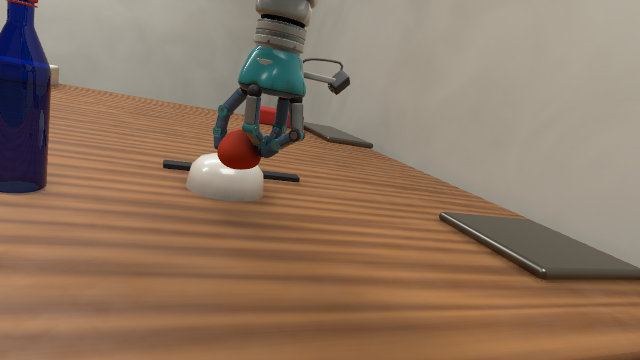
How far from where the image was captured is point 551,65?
3.369 feet

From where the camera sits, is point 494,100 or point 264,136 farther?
point 494,100

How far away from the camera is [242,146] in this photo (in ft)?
1.566

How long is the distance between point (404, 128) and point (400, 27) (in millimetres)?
475

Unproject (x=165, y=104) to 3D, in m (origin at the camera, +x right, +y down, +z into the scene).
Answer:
(-0.712, -0.348, 1.784)

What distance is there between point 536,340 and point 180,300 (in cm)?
35.9

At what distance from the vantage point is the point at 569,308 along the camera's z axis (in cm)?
49.7

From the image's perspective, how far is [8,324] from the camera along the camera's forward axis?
275 millimetres

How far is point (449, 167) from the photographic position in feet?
4.408

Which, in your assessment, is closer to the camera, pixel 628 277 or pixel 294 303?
pixel 294 303

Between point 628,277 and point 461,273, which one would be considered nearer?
point 461,273

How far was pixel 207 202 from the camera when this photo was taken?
23.92 inches

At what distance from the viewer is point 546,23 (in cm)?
105.3

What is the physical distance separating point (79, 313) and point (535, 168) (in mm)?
1072

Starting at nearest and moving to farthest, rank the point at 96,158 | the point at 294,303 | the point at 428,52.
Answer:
the point at 294,303 → the point at 96,158 → the point at 428,52

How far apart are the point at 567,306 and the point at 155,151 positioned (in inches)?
31.87

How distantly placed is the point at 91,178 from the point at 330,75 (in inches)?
76.63

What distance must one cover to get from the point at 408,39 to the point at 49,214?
152.6cm

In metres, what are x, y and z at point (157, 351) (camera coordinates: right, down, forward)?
(-0.117, 0.123, 0.279)

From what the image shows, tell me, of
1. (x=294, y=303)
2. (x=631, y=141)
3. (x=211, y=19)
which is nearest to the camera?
(x=294, y=303)

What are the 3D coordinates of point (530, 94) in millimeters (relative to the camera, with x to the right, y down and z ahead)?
(585, -238, 1077)

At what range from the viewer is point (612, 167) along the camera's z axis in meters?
0.865

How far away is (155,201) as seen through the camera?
0.566 meters
